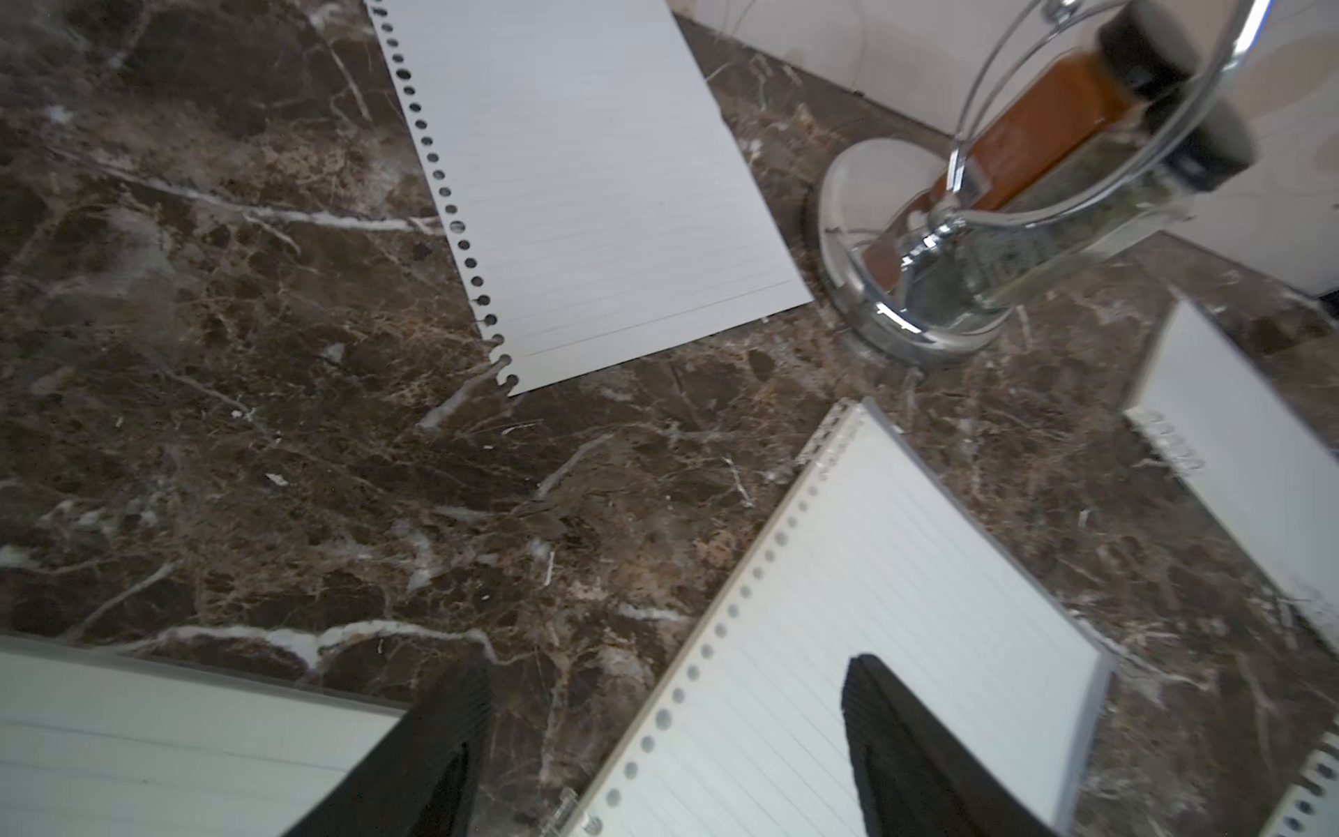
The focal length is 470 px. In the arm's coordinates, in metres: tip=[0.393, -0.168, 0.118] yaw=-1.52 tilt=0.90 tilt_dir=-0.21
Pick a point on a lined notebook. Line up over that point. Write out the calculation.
Lined notebook: pixel (616, 239)
Spot straight below the gripper: (586, 654)
Offset right in the image ≈ 0.003 m
Offset up in the image ≈ 0.183 m
Image right, in the arm's axes = (cos(yaw), sin(yaw)) = (cos(-1.52), sin(-1.52)) = (0.051, -0.999)
Image up, in the arm's axes = (-sin(yaw), cos(yaw)) = (0.999, 0.051)
Move = offset right · image right + offset up · image up = 0.003 · (0.051, -0.999) + 0.183 · (0.999, 0.051) = (0.183, 0.006) m
Goal = tip + move = (0.393, -0.168) + (0.183, 0.006) = (0.576, -0.162) m
Distance to move = √(0.183² + 0.006²) = 0.183 m
Lined up before the move (within 0.02 m)? 0.183 ≥ 0.02, so no
